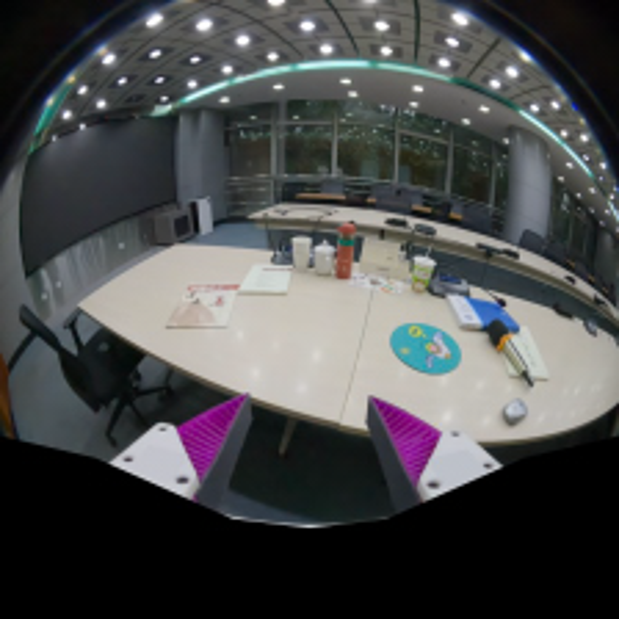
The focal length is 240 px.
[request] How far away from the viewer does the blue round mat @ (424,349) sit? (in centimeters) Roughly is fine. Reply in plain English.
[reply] The distance from the camera to the blue round mat @ (424,349) is 62 cm.
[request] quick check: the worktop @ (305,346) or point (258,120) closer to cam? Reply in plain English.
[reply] Of the worktop @ (305,346) and point (258,120), nearest the camera position is the worktop @ (305,346).
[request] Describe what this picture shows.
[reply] A wide fisheye view of a meeting room with pale tables holding assorted items, seen from behind a gripper with two purple-lined fingers.
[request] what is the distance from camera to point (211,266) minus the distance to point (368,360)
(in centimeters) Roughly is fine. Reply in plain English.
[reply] From the camera, point (211,266) is more distant than point (368,360) by 50 cm.
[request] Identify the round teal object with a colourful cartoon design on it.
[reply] It is a flat round mat with a cartoon picture.
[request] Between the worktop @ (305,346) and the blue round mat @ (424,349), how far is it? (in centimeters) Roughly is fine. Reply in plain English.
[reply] The distance from the blue round mat @ (424,349) to the worktop @ (305,346) is 33 cm.
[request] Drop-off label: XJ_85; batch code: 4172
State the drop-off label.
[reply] XJ_85
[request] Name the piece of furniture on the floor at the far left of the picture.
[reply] A black office chair
